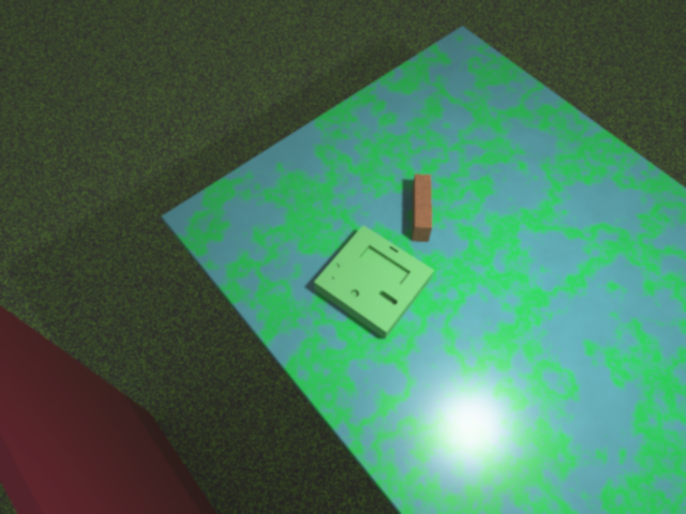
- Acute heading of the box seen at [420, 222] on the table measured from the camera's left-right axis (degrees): 87
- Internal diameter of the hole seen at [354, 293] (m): 0.015
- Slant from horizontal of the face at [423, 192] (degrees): 0
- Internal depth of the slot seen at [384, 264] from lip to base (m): 0.012
